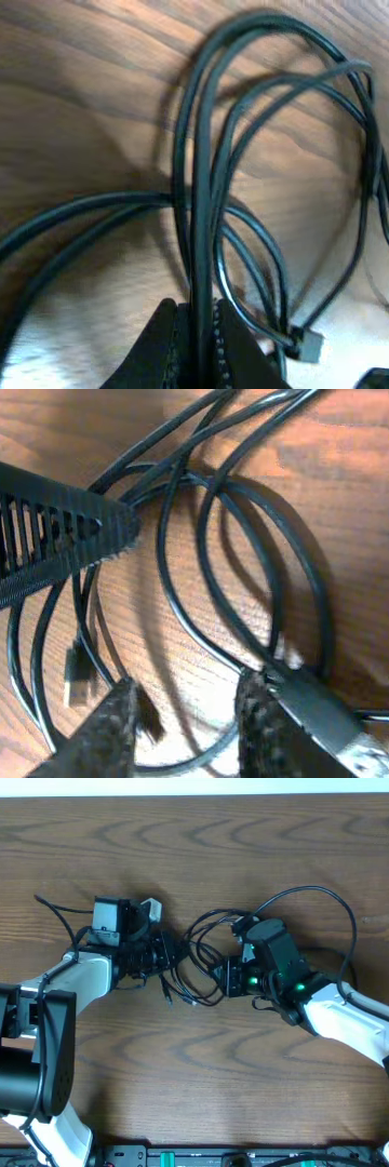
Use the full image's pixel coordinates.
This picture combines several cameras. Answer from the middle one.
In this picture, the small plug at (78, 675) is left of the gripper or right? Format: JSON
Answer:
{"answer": "left"}
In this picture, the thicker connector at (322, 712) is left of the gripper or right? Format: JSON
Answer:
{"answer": "right"}
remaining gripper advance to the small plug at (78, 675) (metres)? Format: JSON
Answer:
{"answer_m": 0.083}
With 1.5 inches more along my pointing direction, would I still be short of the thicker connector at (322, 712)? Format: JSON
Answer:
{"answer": false}
